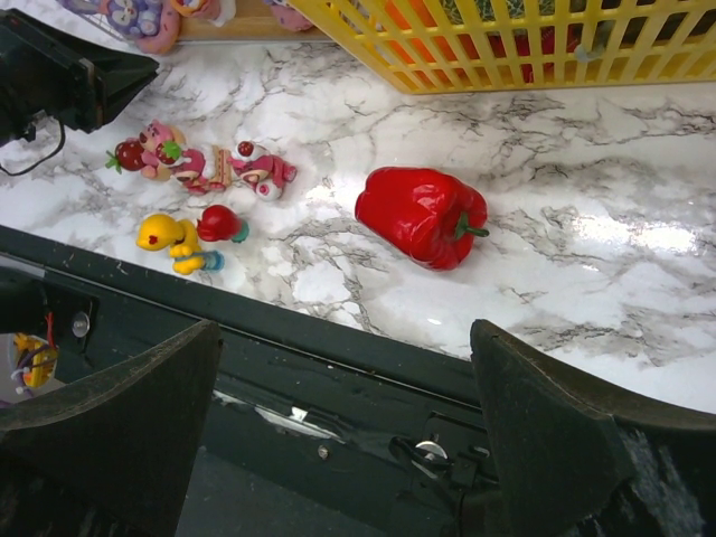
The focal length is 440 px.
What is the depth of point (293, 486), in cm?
40.0
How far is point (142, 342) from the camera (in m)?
0.486
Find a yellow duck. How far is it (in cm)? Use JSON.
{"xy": [160, 232], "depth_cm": 41.8}
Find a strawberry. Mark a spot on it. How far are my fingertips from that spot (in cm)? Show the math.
Where the fingertips would meet: pixel (343, 329), depth: about 14.9 cm
Strawberry: pixel (128, 151), depth: about 44.0 cm
Ahead = object depth - fingertip depth = 44.0 - 14.9 = 29.1 cm
Right of the fingertips: about -22.9 cm
Down from the fingertips: about -14.0 cm
Straight-line distance = sqrt(ahead^2 + right^2 + down^2) = sqrt(29.1^2 + (-22.9)^2 + (-14.0)^2) = 39.6 cm
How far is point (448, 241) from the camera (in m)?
0.309
